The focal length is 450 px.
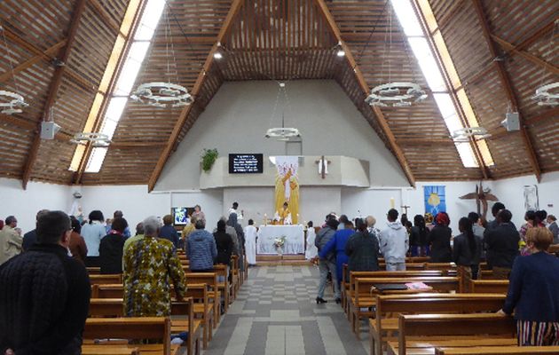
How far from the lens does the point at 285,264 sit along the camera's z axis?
47.2 feet

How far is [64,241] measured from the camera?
223 centimetres

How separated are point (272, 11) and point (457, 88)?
6538 millimetres

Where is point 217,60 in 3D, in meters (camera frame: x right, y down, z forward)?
(-2.15, -4.07, 15.84)

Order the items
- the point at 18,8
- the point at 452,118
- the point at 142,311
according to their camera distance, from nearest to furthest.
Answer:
the point at 142,311 → the point at 18,8 → the point at 452,118

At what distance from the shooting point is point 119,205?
1809 centimetres

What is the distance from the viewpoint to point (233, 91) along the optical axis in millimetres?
18453

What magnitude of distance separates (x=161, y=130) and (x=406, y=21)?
30.1ft

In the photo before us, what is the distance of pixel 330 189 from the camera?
1750 cm

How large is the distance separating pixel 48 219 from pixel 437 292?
4.62 meters

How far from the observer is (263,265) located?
14.2 m

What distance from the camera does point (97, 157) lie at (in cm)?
1777

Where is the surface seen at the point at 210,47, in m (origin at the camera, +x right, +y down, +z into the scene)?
(-2.16, -4.09, 14.29)

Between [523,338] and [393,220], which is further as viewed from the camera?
[393,220]

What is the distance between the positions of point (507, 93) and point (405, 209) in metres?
6.21

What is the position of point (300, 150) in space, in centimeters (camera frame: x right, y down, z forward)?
(84, -109, 1830)

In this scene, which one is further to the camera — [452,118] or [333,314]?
[452,118]

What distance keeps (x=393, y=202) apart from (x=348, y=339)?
12.7 meters

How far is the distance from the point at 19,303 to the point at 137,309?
5.82ft

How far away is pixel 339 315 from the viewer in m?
7.05

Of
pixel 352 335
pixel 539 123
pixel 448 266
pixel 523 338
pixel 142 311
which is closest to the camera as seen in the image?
pixel 523 338

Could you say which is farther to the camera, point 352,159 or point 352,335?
point 352,159

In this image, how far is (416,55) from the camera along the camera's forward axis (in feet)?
47.7
